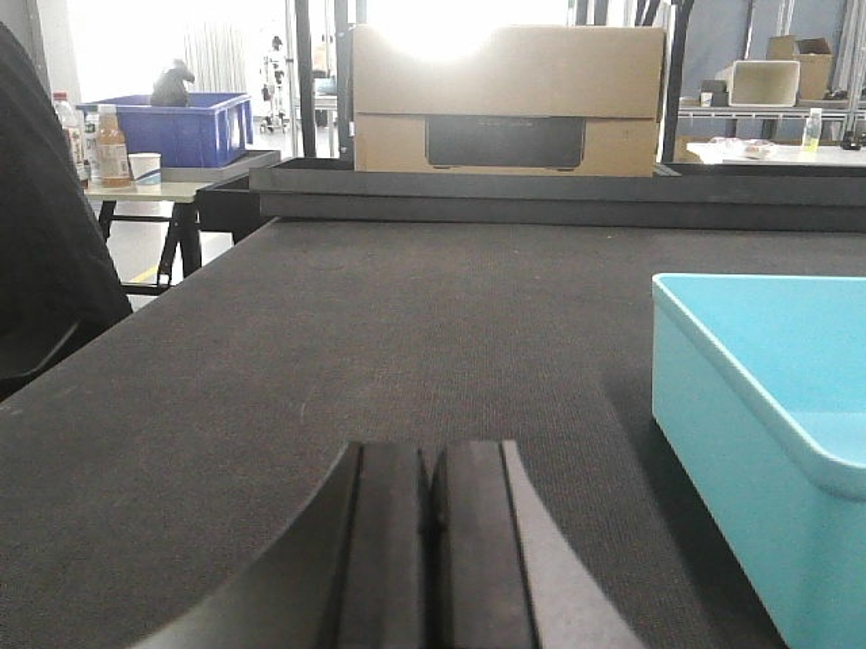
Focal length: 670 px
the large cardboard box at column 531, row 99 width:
20 cm
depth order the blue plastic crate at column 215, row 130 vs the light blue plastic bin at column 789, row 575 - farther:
the blue plastic crate
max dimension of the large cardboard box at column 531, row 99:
44 cm
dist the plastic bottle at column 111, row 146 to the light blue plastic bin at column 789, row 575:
147 cm
